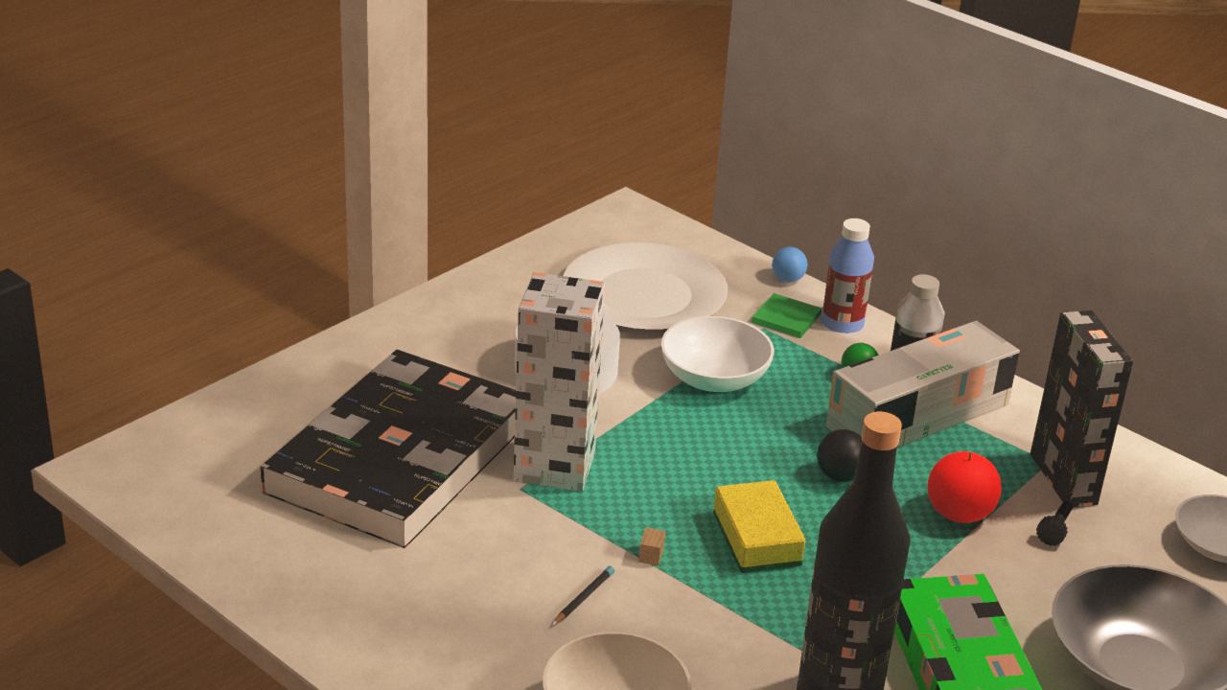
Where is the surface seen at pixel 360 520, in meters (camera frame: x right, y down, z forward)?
(-0.246, 0.171, 1.828)

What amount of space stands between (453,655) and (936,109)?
39.69 inches

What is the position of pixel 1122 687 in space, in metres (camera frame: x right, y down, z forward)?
(0.445, 0.299, 1.640)

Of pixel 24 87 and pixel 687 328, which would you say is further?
pixel 24 87

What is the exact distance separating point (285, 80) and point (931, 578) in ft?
10.183

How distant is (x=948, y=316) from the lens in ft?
7.983

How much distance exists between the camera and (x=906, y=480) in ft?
6.391

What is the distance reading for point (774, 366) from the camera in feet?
6.936

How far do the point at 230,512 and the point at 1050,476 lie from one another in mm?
839

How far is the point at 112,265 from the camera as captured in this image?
148.88 inches

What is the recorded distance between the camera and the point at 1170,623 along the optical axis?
5.784 ft

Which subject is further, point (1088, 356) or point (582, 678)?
point (1088, 356)

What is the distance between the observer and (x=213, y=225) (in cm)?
393.7

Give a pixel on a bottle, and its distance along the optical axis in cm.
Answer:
(858, 573), 154.8 cm

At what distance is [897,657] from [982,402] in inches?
16.40

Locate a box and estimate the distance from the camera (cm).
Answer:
(927, 382), 197.1 cm

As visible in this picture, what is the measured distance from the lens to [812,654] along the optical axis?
162.1 cm

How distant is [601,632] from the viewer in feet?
5.465
